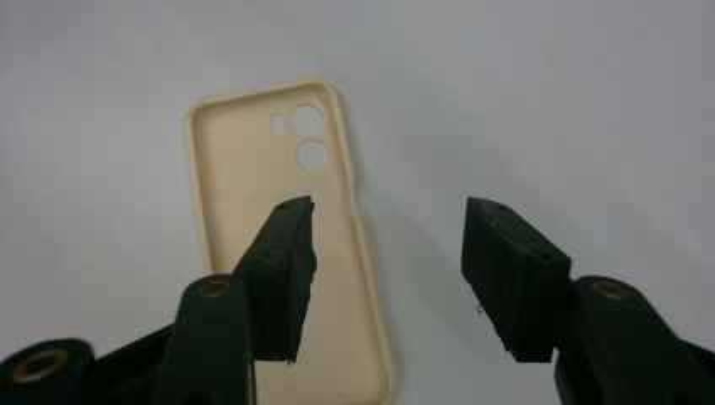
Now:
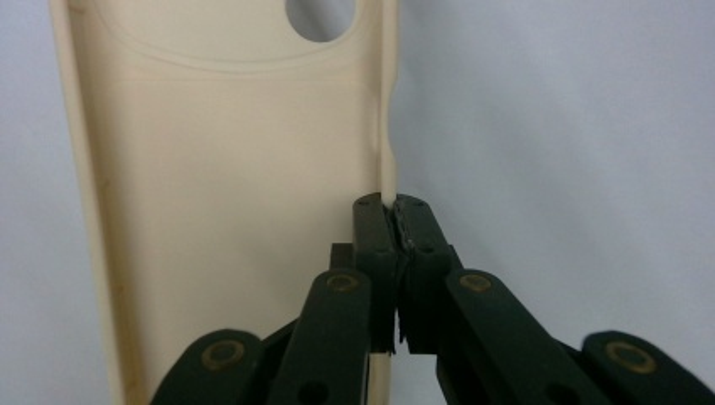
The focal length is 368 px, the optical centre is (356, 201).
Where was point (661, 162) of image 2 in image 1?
[574, 167]
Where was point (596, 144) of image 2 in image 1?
[519, 161]
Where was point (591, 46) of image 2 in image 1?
[499, 95]
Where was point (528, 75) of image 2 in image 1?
[458, 121]
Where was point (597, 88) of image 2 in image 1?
[511, 122]
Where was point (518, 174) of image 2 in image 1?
[465, 192]
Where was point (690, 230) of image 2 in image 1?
[610, 214]
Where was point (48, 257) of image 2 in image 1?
[125, 302]
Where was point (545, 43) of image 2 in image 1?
[465, 98]
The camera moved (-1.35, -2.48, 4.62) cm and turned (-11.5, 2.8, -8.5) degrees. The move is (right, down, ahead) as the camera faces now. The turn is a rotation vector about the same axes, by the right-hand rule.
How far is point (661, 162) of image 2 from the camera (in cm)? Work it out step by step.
In image 1: (574, 167)
Lens distortion: small
With the camera's turn undone = (574, 167) rotated by (11.5, -2.8, 8.5) degrees = (565, 124)
Parallax in x = 565 - 661 = -96 px
Pixels from centre = 565 - 356 = 209 px
Depth = (focal length · move right - pixels from centre · move ahead) / parallax = (368 · (-1.35) - 209 · 4.62) / (-96) = (-496.8 - 965.58) / (-96) = -1462.38 / (-96) = 15.2 cm
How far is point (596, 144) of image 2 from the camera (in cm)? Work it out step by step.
In image 1: (519, 161)
Lens distortion: small
With the camera's turn undone = (519, 161) rotated by (11.5, -2.8, 8.5) degrees = (513, 110)
Parallax in x = 513 - 596 = -83 px
Pixels from centre = 513 - 356 = 157 px
Depth = (focal length · move right - pixels from centre · move ahead) / parallax = (368 · (-1.35) - 157 · 4.62) / (-83) = (-496.8 - 725.34) / (-83) = -1222.14 / (-83) = 14.7 cm
